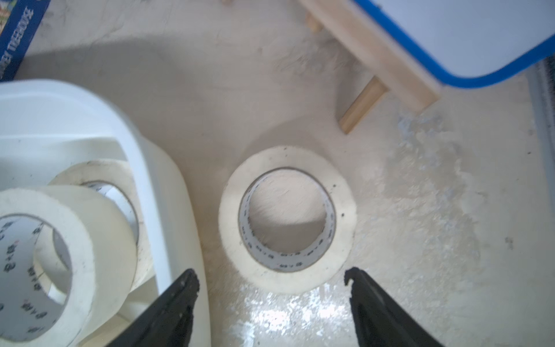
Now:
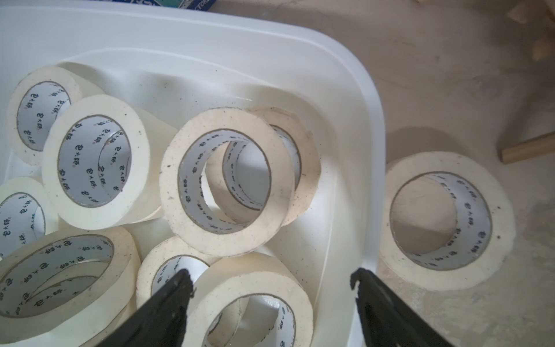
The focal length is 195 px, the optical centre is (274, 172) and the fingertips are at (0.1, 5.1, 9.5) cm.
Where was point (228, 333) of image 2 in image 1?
out of view
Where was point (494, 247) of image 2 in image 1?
[342, 226]
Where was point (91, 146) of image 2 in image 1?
out of view
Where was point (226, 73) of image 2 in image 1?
[32, 139]
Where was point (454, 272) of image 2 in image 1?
[315, 266]
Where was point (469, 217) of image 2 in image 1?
[325, 200]
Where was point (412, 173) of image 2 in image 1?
[248, 181]
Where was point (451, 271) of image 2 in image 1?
[312, 267]
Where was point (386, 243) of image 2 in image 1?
[243, 263]
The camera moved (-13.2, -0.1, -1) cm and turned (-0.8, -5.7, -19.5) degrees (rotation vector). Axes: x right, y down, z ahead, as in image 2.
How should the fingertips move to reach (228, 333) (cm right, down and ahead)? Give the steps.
Same point in image 1: out of view, so can't triangulate
Estimated depth ≈ 19.0 cm
Right of the camera ≈ -4.5 cm
Down from the camera ≈ 14.7 cm
From the fingertips = (right, down, depth) - fingertips = (-4.5, 14.7, 19.0) - (0.1, 5.1, 9.5) = (-4.6, 9.6, 9.5) cm
If I closed now, would that point be between the fingertips? no
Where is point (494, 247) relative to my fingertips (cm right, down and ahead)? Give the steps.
Same point in image 1: (342, 226)
Lens distortion: small
Corrected for the turn = (342, 226) rotated by (0.8, 5.7, 19.5) degrees = (341, 248)
Disparity in x = 341 - 494 = -153 px
Pixels from centre = 341 - 274 = 67 px
Depth = (focal length · move right - pixels from centre · move ahead) / disparity = (195 · (-13.2) - 67 · (-1)) / (-153) = (-2574 - (-67)) / (-153) = -2507 / (-153) = 16.4 cm
Right of the camera ≈ 18.6 cm
Down from the camera ≈ 5.9 cm
From the fingertips = (right, down, depth) - fingertips = (18.6, 5.9, 16.4) - (0.1, 5.1, 9.5) = (18.5, 0.8, 6.9) cm
If I closed now, would that point be between the fingertips? no
